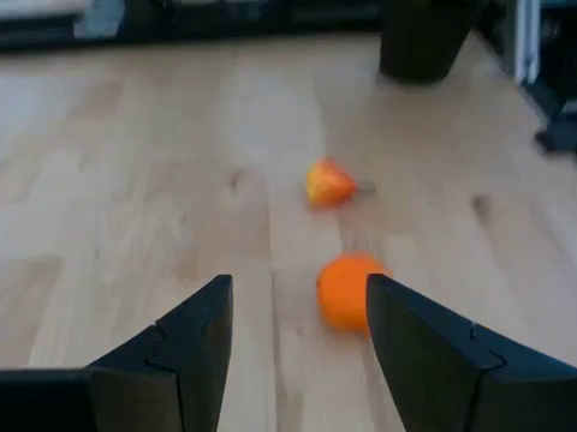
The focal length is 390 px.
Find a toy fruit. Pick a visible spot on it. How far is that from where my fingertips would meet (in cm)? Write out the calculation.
Where the fingertips would meet: pixel (297, 287), depth ≈ 11.0 cm
Toy fruit: pixel (343, 280), depth ≈ 20.7 cm
Forward = object depth - fingertip depth = 20.7 - 11.0 = 9.7 cm
Right of the fingertips ≈ 3.3 cm
Down from the fingertips ≈ 1.3 cm
Total distance = sqrt(forward^2 + right^2 + down^2) = sqrt(9.7^2 + 3.3^2 + 1.3^2) = 10.3 cm
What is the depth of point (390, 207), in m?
0.272
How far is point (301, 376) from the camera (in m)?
0.203
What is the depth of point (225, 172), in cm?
30.4
